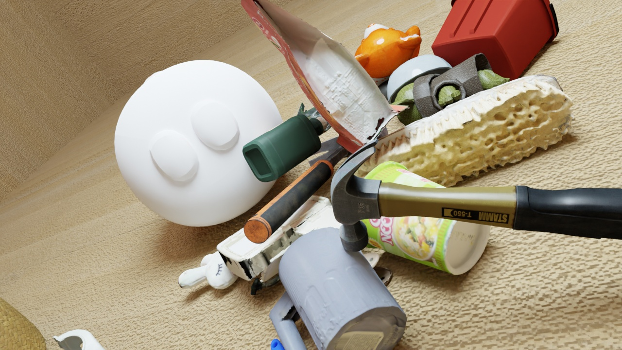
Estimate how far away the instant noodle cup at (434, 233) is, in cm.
44.5
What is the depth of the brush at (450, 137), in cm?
52.3
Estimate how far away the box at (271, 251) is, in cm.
53.3
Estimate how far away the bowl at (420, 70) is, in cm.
69.1
